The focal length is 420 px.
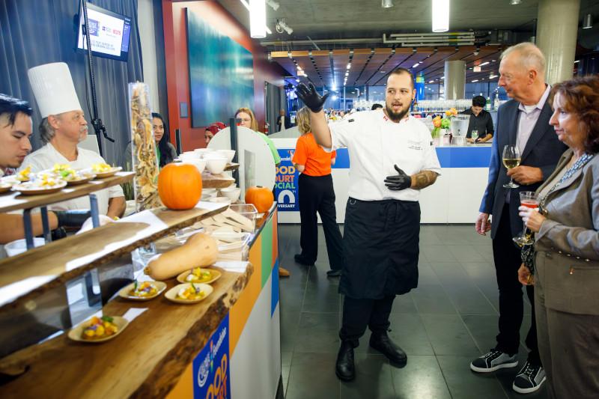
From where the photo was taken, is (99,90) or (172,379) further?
(99,90)

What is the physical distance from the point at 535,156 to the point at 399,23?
426 inches

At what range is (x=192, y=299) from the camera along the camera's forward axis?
1.19 m

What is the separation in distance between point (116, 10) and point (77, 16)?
1.06 meters

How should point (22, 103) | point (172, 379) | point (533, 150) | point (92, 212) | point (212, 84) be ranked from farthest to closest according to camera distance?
1. point (212, 84)
2. point (533, 150)
3. point (22, 103)
4. point (92, 212)
5. point (172, 379)

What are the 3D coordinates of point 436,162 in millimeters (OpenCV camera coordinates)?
(885, -241, 2729)

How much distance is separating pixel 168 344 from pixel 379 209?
5.78 feet

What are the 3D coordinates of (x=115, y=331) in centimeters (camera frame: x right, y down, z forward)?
(-45, 32, 103)

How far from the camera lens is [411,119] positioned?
2662 millimetres

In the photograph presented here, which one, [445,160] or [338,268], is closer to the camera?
[338,268]

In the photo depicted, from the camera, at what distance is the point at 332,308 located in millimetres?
3631

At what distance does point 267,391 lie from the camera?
2.18 meters

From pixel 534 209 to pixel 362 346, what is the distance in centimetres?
166

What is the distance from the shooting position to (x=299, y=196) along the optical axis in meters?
4.43

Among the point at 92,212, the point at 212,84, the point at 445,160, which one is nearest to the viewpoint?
the point at 92,212

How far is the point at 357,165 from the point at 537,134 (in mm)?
1025

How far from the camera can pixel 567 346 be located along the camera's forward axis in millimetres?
1703

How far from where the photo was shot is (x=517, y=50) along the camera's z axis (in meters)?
2.36

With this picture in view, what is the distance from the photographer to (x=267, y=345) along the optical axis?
221cm

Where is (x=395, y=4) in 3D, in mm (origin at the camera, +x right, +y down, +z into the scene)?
(2237, -4543, 9844)

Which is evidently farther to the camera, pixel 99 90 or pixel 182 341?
pixel 99 90

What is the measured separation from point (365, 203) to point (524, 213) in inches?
36.4

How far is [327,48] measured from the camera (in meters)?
15.0
